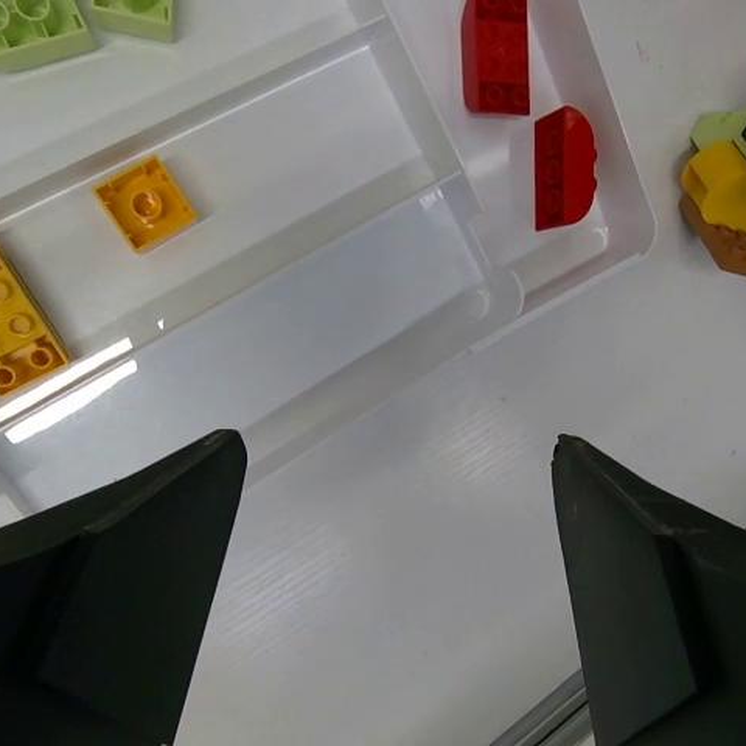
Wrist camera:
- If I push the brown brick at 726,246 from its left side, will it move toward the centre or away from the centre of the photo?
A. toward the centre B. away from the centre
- B
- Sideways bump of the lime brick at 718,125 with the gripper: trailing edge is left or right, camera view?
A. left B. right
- A
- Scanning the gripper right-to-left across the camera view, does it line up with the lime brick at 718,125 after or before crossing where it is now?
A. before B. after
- A
